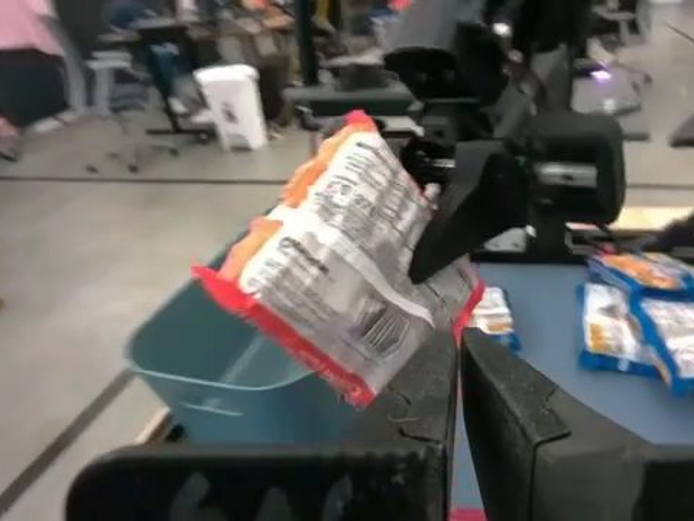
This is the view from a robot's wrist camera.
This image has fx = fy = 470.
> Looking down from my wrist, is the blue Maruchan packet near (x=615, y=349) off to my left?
No
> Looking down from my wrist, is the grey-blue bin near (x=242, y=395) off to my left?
Yes
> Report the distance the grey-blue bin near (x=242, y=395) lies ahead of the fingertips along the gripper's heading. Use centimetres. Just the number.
20.3
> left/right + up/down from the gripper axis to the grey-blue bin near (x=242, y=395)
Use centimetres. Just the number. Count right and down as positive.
-14.2, 15.9
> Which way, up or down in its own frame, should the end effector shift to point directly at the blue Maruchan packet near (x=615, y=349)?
down
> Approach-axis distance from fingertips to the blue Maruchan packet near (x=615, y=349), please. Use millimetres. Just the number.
323
